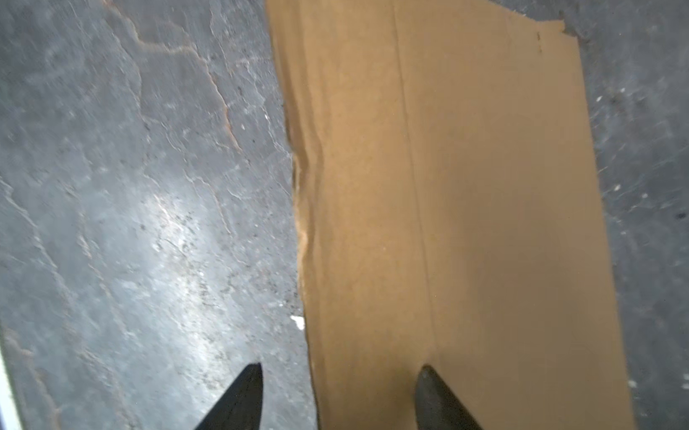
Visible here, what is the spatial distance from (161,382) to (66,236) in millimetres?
118

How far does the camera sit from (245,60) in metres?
0.214

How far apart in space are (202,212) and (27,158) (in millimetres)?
125

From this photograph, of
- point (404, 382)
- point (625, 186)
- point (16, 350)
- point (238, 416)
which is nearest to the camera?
point (238, 416)

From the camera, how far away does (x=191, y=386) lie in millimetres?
200

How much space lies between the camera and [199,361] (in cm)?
20.1

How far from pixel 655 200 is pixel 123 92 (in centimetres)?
43.8

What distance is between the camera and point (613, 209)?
24.5cm

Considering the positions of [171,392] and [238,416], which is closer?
[238,416]

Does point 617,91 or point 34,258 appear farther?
point 617,91

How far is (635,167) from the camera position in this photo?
0.819ft

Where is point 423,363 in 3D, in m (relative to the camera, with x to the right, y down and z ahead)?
(0.031, 0.055, 0.111)

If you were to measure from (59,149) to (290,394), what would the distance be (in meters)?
0.234

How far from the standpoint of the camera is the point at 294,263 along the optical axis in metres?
0.211

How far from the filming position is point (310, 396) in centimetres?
20.9

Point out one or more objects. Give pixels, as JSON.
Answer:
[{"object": "creased panel", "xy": [456, 184]}]

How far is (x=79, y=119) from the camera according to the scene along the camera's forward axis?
0.652ft

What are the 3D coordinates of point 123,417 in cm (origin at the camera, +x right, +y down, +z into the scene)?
(-15.6, 13.4, 19.4)
